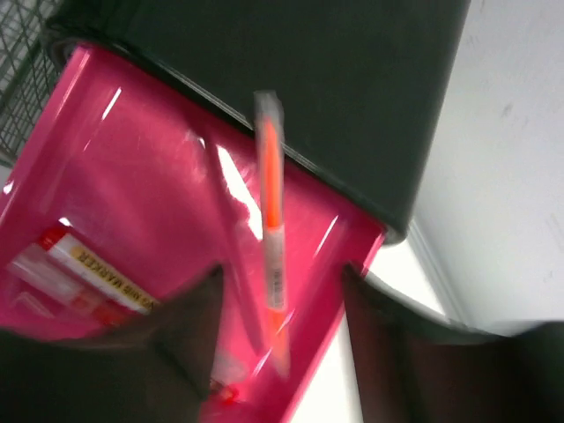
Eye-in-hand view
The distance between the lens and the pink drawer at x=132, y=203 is 17.0 centimeters.
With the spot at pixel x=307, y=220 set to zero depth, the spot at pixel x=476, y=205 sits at 20.5 centimeters.
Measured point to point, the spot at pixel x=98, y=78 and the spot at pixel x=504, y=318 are 55.9 centimeters apart.
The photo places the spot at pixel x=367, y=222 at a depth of 19.4 centimeters.
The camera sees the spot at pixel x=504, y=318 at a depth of 48.8 centimeters.
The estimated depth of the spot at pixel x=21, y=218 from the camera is 14.2 centimeters.
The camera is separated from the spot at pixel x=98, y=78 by 14.1 centimeters.
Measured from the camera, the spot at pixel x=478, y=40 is 32.0 centimeters away.
